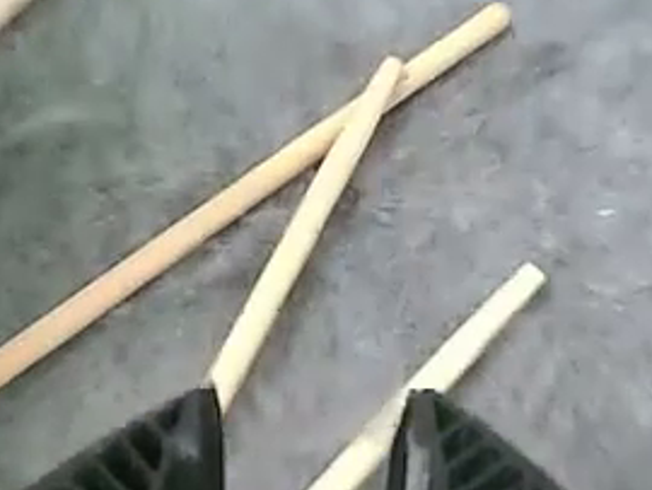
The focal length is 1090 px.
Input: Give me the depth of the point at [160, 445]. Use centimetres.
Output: Looks like 11.6 cm.
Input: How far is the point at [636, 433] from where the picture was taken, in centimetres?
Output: The depth is 20.9 cm.
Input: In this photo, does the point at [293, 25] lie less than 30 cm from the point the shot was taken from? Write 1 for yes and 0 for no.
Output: 1
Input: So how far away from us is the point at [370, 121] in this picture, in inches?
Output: The point at [370, 121] sits about 8.6 in away.
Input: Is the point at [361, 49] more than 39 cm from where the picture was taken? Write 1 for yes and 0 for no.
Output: 0
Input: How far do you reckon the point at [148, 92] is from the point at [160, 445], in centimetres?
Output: roughly 11.7 cm
